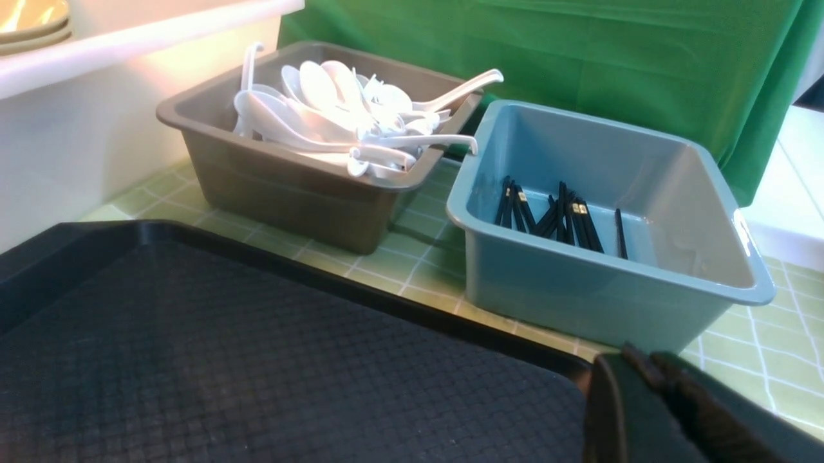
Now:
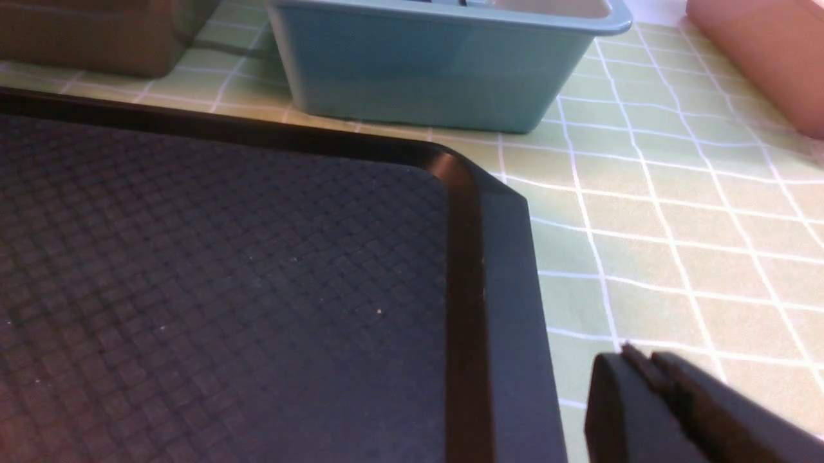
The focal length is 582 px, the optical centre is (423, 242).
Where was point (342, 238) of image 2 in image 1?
[492, 430]
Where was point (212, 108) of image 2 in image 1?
[402, 288]
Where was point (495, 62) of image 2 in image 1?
[645, 302]
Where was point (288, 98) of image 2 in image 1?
[462, 289]
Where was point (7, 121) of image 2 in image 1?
[258, 274]
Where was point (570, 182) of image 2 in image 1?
hidden
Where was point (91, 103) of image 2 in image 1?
[320, 273]
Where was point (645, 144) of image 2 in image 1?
[779, 394]
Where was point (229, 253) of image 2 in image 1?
[403, 424]
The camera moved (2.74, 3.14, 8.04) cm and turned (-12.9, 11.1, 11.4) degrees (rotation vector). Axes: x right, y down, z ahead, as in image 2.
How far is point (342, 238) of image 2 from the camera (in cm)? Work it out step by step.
In image 1: (492, 430)
Lens distortion: small
With the camera's turn undone = (492, 430) rotated by (12.9, -11.1, -11.4) degrees = (400, 287)
Parallax in x = 400 - 342 = 58 px
Pixels from centre = 400 - 423 = -23 px
Depth = (focal length * move right - pixels from centre * move ahead) / parallax = (582 * 2.74 - (-23) * 8.04) / 58 = (1594.68 - (-184.92)) / 58 = 1779.6 / 58 = 30.7 cm
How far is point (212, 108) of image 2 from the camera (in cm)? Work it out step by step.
In image 1: (402, 288)
Lens distortion: small
With the camera's turn undone = (402, 288) rotated by (12.9, -11.1, -11.4) degrees = (283, 171)
Parallax in x = 283 - 212 = 71 px
Pixels from centre = 283 - 423 = -140 px
Depth = (focal length * move right - pixels from centre * move ahead) / parallax = (582 * 2.74 - (-140) * 8.04) / 71 = (1594.68 - (-1125.6)) / 71 = 2720.28 / 71 = 38.3 cm
